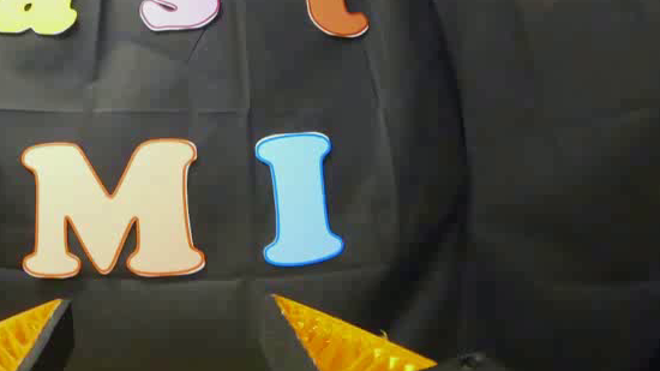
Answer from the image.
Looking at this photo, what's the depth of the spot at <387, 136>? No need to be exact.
89 centimetres.
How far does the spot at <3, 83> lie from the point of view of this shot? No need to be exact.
56 centimetres.
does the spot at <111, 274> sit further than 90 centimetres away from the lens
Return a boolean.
False
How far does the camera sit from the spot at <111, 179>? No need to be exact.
66 centimetres.
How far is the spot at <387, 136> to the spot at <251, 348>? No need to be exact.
60 centimetres.
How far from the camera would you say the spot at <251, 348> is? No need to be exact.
74 centimetres.
